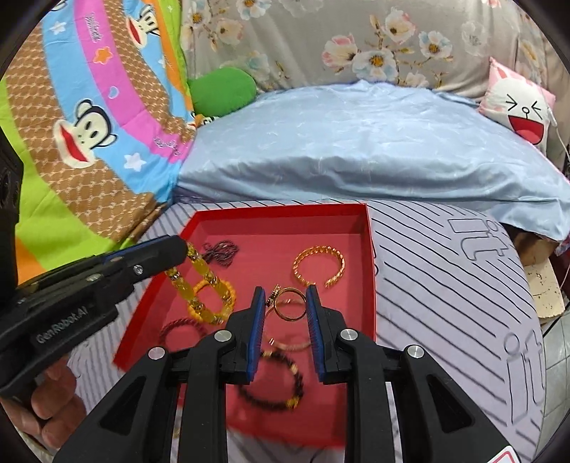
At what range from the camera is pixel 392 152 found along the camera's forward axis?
1.178 ft

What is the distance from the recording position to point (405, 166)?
340 millimetres

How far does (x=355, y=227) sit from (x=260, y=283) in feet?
0.45

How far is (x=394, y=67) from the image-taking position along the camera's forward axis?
0.71m

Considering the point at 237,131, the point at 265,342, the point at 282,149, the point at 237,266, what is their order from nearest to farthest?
1. the point at 265,342
2. the point at 237,266
3. the point at 282,149
4. the point at 237,131

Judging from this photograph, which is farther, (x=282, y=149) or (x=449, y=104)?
(x=449, y=104)

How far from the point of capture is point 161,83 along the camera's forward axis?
0.53 m

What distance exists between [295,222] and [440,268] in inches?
7.54

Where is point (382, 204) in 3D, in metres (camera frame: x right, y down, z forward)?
(0.144, -0.053, 0.306)

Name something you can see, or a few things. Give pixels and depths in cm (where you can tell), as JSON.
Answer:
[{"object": "orange bead bracelet", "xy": [217, 299]}, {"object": "grey striped cover", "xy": [445, 285], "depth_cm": 19.4}, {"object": "dark bead string", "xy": [221, 251]}, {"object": "black-and-gold bracelet", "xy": [274, 384]}, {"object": "twisted gold cuff", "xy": [318, 265], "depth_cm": 25.4}, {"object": "red tray", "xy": [285, 221], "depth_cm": 28.6}]

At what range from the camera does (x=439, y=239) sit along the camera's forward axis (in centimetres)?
23.8

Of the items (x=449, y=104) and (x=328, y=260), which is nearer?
(x=328, y=260)

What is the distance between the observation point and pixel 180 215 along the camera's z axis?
1.339ft

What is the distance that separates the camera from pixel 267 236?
305 millimetres

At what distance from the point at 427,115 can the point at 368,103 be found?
0.713 feet

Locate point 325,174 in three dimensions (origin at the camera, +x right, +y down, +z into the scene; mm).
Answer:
(73, -122, 397)

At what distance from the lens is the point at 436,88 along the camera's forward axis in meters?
0.70

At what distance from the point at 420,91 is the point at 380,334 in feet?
3.50
